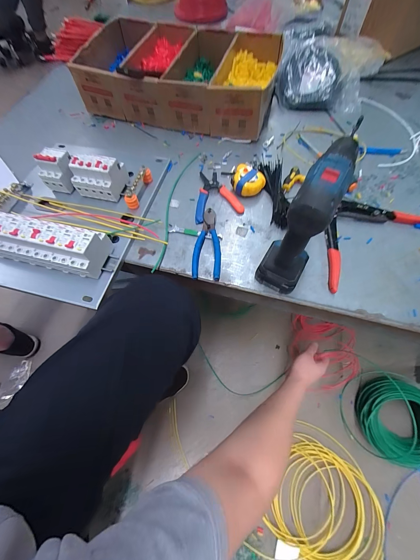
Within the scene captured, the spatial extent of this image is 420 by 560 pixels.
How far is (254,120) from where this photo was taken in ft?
1.908

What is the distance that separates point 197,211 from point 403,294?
0.432m

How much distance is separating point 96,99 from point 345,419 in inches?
46.68

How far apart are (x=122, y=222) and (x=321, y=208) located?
0.386m

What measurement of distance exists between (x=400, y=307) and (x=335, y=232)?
182mm

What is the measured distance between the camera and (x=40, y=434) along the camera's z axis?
317 mm

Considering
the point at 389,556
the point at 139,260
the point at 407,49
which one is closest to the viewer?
the point at 139,260

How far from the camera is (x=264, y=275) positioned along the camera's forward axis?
39.9cm

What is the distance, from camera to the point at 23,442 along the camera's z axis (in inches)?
12.10

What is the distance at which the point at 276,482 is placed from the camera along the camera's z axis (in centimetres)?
31.1

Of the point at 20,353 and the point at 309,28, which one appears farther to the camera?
the point at 309,28

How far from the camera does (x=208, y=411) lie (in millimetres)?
731

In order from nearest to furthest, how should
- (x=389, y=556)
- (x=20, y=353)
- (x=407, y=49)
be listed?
(x=389, y=556), (x=20, y=353), (x=407, y=49)

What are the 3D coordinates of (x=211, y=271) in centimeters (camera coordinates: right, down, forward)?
(0.3, -1.7, 44.7)

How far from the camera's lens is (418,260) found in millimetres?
455

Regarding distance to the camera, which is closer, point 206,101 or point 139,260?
point 139,260

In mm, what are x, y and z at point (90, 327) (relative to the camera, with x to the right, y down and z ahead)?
(-195, 77, 370)

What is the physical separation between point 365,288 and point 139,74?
708mm

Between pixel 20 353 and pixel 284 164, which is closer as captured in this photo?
pixel 284 164

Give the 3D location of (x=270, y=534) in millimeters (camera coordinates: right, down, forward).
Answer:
(163, 686, 612)

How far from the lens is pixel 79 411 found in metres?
0.342

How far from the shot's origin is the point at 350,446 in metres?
0.683

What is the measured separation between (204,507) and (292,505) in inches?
23.41
